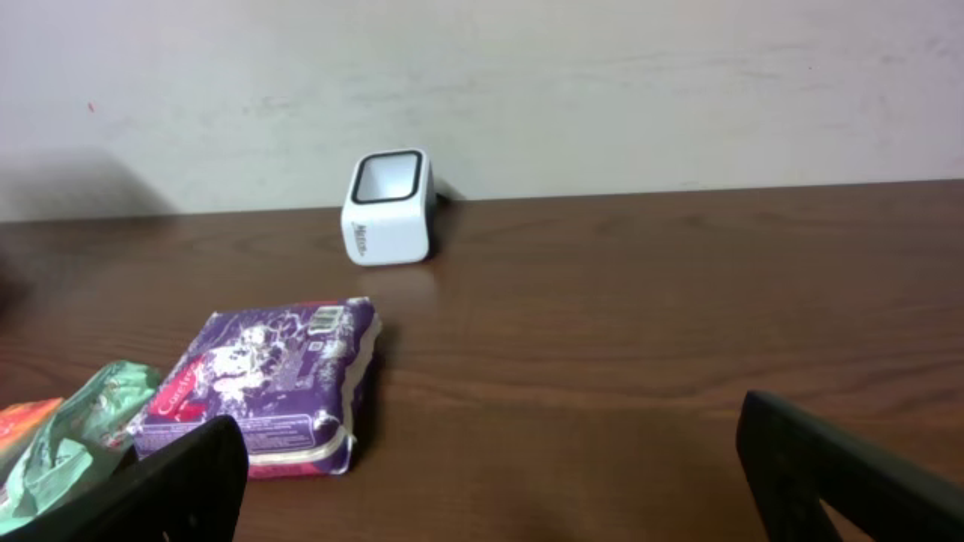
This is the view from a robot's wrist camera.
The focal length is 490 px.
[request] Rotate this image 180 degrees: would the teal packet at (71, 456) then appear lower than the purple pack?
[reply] no
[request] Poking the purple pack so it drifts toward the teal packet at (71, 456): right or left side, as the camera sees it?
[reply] right
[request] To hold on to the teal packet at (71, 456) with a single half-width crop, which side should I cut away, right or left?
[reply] right
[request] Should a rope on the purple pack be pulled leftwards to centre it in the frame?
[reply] no
